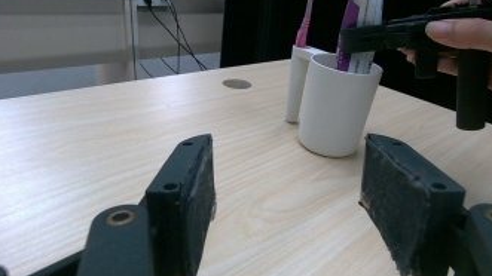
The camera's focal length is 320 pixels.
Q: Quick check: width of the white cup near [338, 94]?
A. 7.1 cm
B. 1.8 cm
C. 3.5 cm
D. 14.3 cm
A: A.
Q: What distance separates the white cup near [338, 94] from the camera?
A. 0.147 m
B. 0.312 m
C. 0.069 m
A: B.
